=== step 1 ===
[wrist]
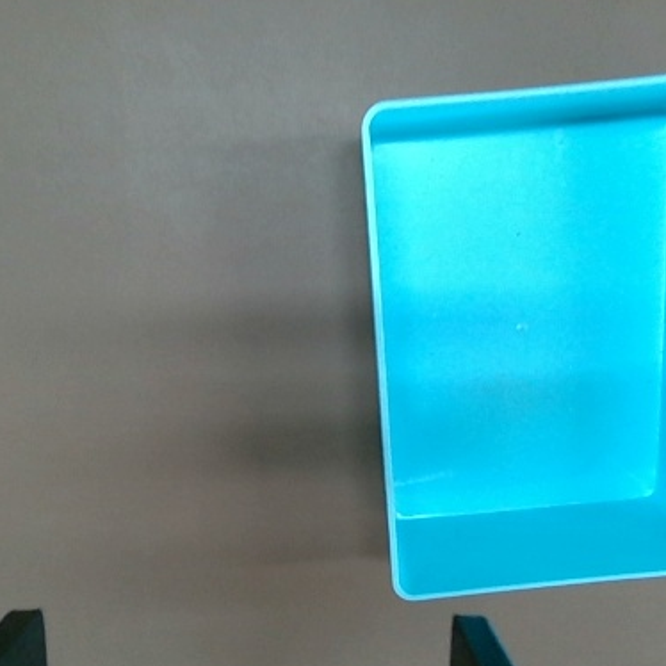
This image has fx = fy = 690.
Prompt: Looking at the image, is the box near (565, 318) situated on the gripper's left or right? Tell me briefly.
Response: Right for the box near (565, 318).

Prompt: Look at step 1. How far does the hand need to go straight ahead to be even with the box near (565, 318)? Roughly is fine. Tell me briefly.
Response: 14 in more.

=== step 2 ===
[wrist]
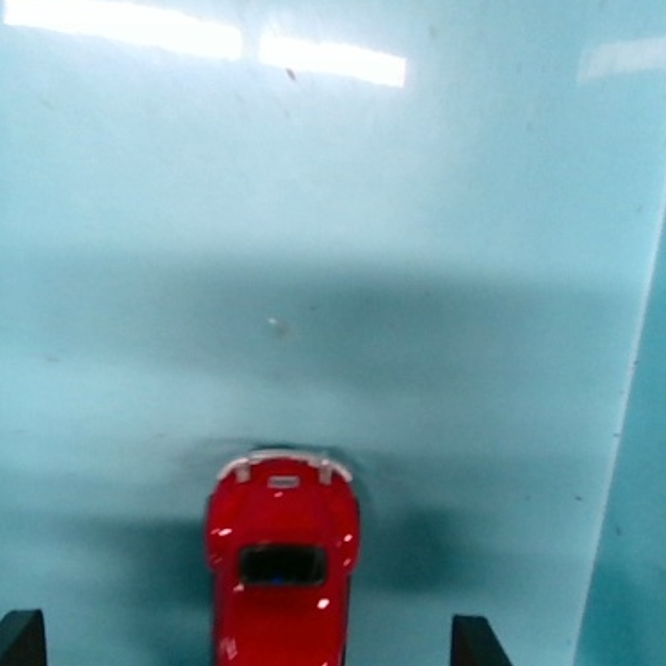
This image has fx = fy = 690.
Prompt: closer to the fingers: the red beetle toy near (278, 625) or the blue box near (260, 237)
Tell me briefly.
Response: My pick is the red beetle toy.

